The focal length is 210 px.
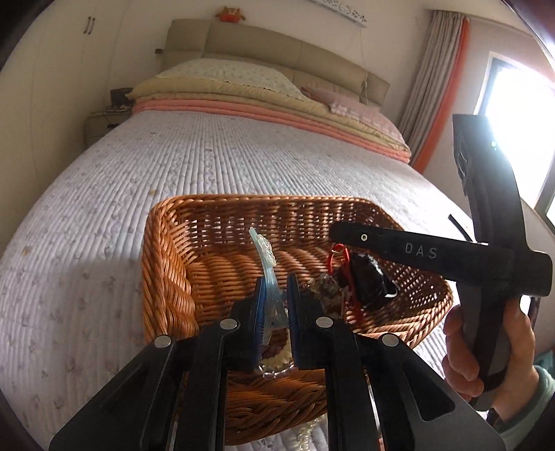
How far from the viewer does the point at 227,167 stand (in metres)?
0.396

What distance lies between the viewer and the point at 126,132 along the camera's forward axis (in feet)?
1.478

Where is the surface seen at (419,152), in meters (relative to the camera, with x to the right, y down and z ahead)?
(1.369, -0.750, 1.635)

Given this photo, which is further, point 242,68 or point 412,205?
point 242,68

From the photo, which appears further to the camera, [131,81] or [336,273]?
[131,81]

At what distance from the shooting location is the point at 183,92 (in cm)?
72.0

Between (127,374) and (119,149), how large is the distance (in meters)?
0.495

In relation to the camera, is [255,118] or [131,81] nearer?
[255,118]

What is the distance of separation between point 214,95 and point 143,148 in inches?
22.51

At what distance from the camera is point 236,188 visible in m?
0.338

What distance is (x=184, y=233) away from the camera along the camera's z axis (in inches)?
7.22

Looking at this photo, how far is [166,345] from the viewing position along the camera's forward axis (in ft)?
0.195

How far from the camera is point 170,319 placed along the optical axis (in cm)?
10.0

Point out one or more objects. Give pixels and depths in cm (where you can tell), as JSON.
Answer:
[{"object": "quilted bed", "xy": [104, 208], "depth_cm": 21.7}, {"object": "wicker basket", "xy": [167, 264], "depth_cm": 13.2}, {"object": "butterfly hair clip", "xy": [265, 257]}]

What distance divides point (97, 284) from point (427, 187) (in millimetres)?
1290

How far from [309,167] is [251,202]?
364mm

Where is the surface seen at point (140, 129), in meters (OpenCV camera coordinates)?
(-0.402, -0.294, 0.483)

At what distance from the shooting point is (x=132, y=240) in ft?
0.646
